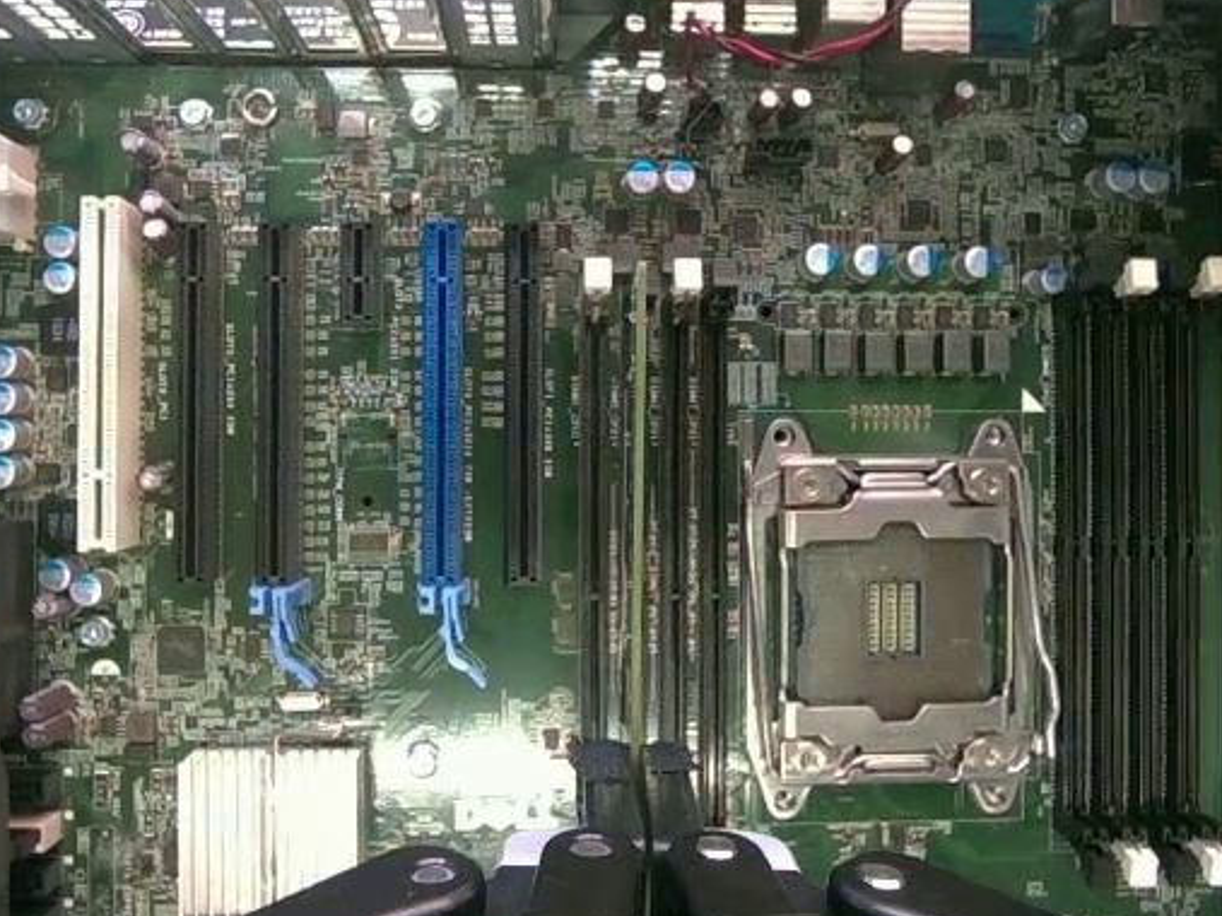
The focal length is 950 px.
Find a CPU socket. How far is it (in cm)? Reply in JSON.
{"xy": [895, 649], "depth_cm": 24.6}
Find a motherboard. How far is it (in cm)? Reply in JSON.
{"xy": [478, 430], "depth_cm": 24.5}
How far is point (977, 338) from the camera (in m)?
0.246
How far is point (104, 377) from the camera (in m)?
0.227
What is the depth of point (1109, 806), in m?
0.246
